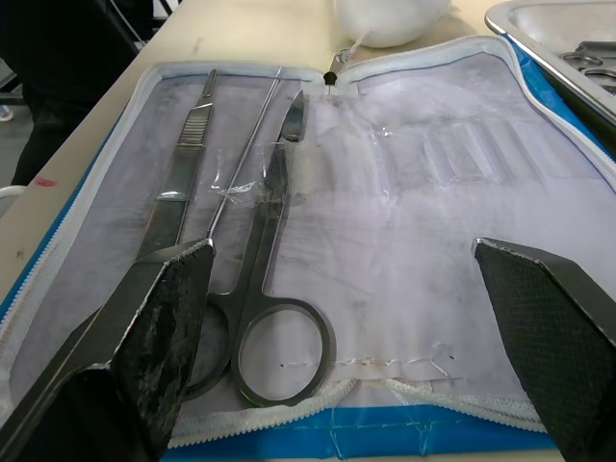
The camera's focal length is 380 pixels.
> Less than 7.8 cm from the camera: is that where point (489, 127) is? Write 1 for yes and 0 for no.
0
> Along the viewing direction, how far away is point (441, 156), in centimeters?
13.4 cm
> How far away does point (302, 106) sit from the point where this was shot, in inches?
6.1 in
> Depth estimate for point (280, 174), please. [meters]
0.128 m
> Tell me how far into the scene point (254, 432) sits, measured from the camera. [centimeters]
7.7 cm
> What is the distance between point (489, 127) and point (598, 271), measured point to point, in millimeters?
67 mm
